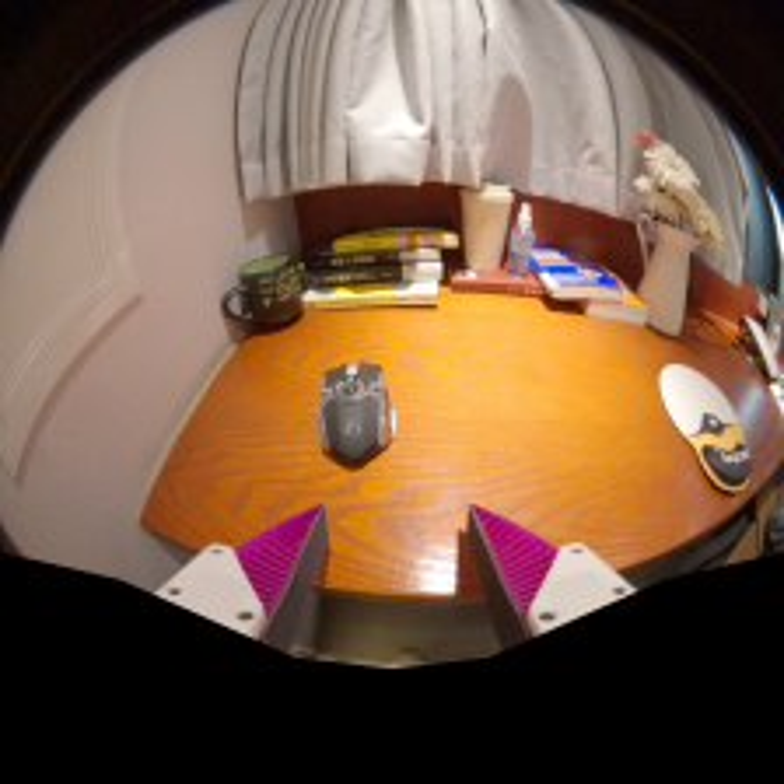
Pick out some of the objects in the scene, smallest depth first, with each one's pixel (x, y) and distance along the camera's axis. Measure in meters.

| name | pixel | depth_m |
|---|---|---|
| black computer mouse | [355, 418] | 0.258 |
| dark green mug | [267, 288] | 0.382 |
| book | [628, 309] | 0.406 |
| white paper cup | [488, 208] | 0.415 |
| clear spray bottle | [523, 236] | 0.426 |
| book | [565, 278] | 0.429 |
| book | [421, 292] | 0.440 |
| book | [376, 271] | 0.460 |
| book | [383, 239] | 0.460 |
| book | [323, 257] | 0.471 |
| book | [470, 281] | 0.478 |

